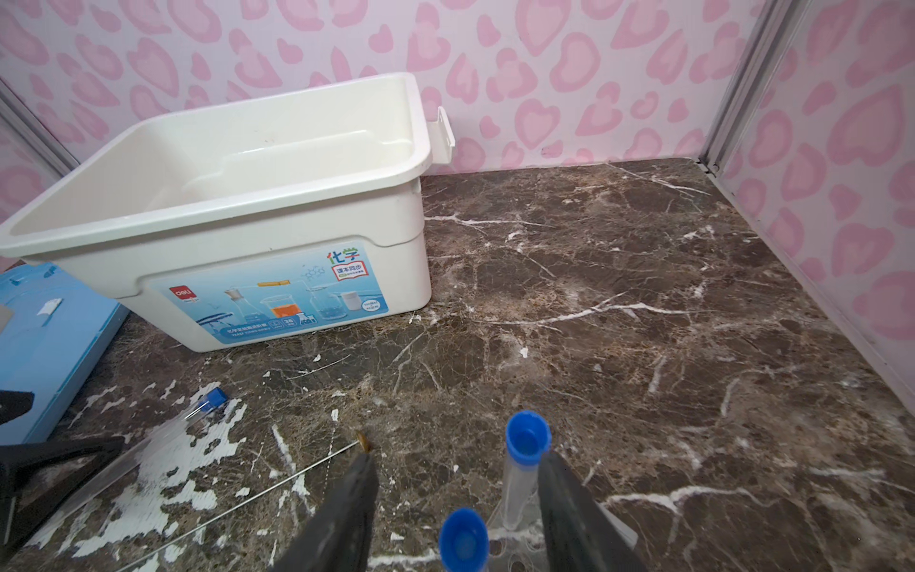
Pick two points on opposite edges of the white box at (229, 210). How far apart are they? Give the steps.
Real span ≈ 26.1 cm
Endpoints: (210, 106), (254, 341)
Span in pixels = √((254 - 210)² + (341 - 106)²) = 239 px
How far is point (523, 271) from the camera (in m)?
0.390
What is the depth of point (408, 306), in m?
0.351
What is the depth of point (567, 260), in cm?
39.4
